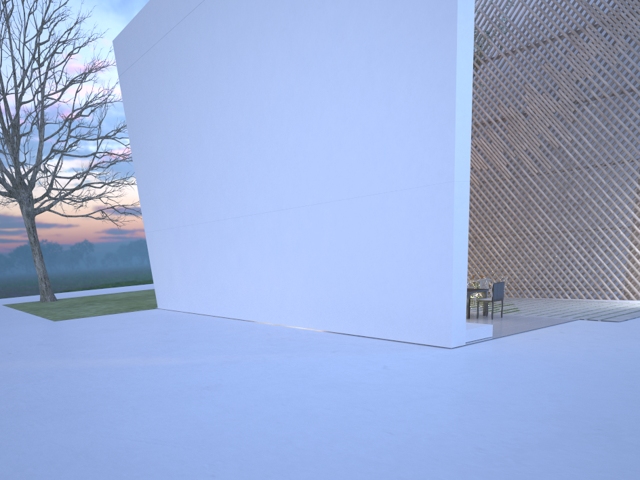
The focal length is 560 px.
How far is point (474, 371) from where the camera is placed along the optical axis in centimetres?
419

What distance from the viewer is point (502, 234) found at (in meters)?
9.21

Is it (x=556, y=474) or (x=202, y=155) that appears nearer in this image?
(x=556, y=474)

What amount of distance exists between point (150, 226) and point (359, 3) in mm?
6277

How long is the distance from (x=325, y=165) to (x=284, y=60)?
4.08 ft

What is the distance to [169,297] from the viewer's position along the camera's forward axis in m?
10.8

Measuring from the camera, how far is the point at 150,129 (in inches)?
414

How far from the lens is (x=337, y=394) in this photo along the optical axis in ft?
12.4

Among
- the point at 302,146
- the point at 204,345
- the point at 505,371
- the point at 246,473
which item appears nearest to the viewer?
the point at 246,473

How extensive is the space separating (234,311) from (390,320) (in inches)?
137

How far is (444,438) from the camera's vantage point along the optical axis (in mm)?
2740

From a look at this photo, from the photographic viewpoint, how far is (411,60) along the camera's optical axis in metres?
5.58

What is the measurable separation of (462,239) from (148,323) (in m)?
5.60

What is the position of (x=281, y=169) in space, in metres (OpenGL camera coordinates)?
(-0.45, 0.75, -7.34)

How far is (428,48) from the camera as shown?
5.42 meters

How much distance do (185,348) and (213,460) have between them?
371 centimetres

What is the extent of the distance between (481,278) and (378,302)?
402 cm

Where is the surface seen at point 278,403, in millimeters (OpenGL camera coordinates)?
(-279, -1029, -3660)

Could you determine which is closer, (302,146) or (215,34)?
(302,146)

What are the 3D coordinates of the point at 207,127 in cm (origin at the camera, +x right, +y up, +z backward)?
(-154, 142, -880)

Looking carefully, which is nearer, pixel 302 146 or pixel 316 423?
pixel 316 423

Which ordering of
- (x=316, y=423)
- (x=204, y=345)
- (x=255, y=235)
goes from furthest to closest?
(x=255, y=235) → (x=204, y=345) → (x=316, y=423)

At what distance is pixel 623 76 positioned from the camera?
8063mm
